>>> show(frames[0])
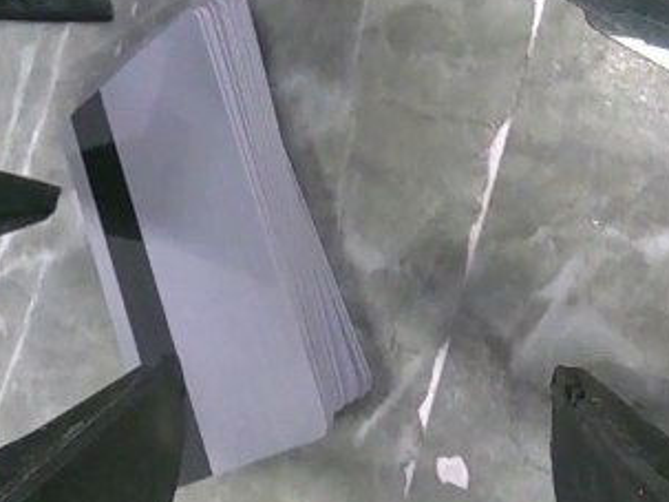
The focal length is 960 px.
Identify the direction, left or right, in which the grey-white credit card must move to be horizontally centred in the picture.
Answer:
right
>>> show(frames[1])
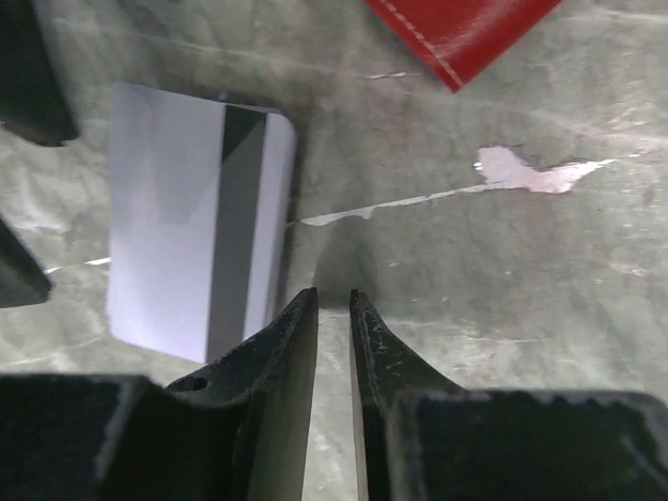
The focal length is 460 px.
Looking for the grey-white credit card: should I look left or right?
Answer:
left
